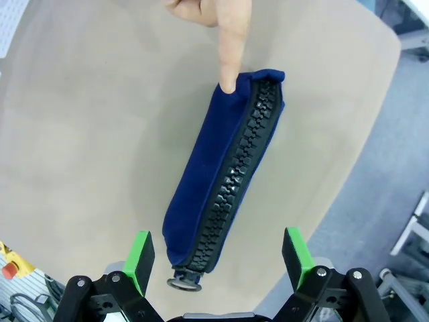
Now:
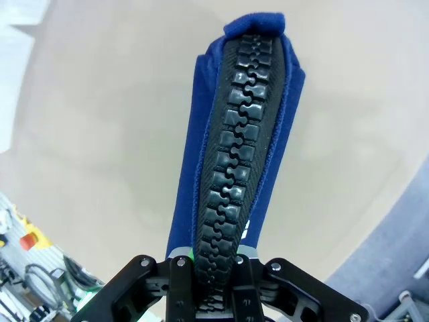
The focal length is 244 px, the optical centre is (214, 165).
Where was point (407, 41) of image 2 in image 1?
[336, 39]
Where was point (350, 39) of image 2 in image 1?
[281, 45]
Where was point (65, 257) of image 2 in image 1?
[47, 281]
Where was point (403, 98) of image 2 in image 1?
[336, 90]
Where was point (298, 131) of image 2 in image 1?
hidden
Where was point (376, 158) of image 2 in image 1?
[317, 147]
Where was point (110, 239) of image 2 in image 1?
[88, 253]
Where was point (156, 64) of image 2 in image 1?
[110, 88]
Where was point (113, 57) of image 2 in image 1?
[72, 85]
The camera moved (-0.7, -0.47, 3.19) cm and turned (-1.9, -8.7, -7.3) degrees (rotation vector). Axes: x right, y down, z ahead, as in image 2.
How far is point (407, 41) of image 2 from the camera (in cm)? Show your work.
In image 1: (336, 39)
Lens distortion: too large to triangulate
Depth ≈ 17.1 cm
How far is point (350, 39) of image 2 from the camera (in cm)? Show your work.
In image 1: (281, 45)
Lens distortion: too large to triangulate
Depth ≈ 18.6 cm
